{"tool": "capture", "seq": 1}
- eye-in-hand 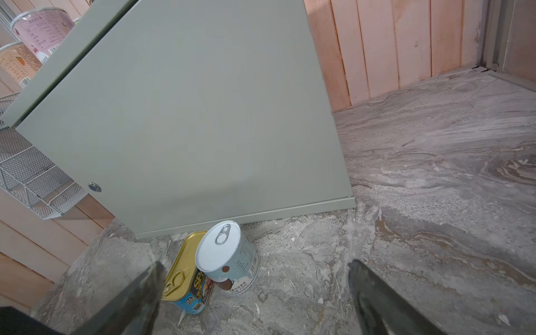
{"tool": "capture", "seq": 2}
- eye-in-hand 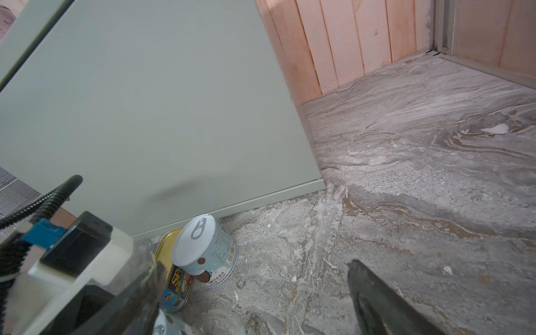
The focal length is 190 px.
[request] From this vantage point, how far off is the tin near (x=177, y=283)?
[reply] It's 264 millimetres away.
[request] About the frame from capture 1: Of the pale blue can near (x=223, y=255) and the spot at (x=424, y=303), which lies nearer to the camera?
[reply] That would be the spot at (x=424, y=303).
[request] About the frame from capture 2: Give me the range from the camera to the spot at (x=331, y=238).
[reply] That's 236 millimetres.
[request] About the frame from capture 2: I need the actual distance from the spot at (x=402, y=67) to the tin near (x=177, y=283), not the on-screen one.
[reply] Somewhere around 613 millimetres.
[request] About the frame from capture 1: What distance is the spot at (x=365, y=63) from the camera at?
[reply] Estimated at 496 millimetres.
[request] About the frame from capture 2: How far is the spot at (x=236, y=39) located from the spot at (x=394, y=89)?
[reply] ~372 millimetres
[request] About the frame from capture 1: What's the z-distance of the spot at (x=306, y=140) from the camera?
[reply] Around 236 millimetres.
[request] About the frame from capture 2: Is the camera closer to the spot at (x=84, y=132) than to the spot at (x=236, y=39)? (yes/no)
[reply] no
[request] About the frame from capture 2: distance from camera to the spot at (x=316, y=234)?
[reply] Its depth is about 249 millimetres.
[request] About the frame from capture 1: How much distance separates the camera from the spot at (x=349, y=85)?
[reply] Somewhere near 531 millimetres.
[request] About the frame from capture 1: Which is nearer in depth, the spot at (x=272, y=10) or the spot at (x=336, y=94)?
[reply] It looks like the spot at (x=272, y=10) is nearer.
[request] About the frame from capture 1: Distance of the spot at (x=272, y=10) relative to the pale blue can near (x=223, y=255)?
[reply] ~263 millimetres
